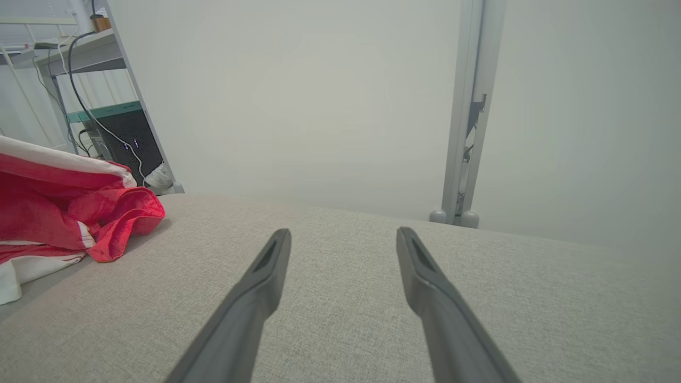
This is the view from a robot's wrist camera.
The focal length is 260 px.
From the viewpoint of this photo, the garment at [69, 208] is 0.353 meters away.
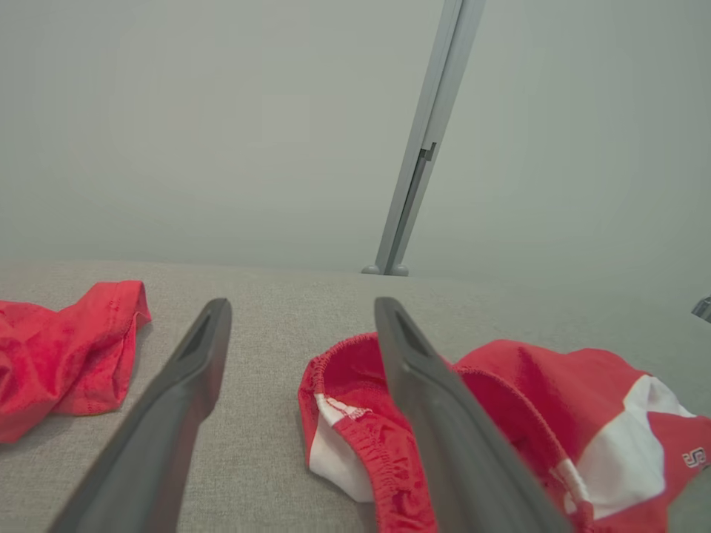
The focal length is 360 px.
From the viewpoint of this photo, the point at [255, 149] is 0.630 meters away.
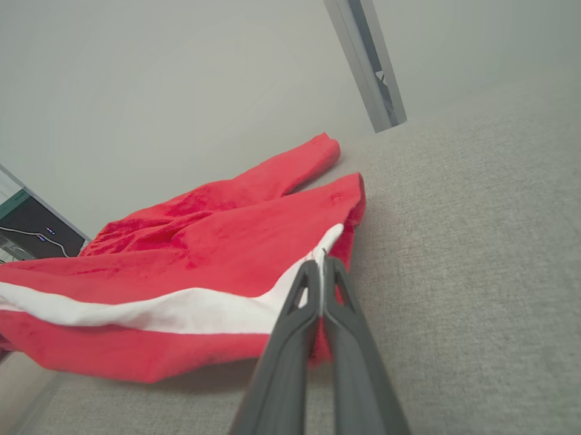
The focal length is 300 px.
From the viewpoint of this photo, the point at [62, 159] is 0.838 meters away.
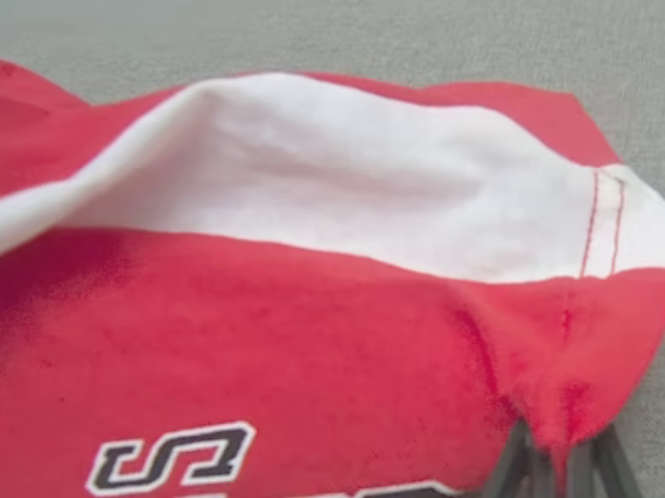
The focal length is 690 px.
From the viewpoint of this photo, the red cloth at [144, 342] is 0.157 meters away.
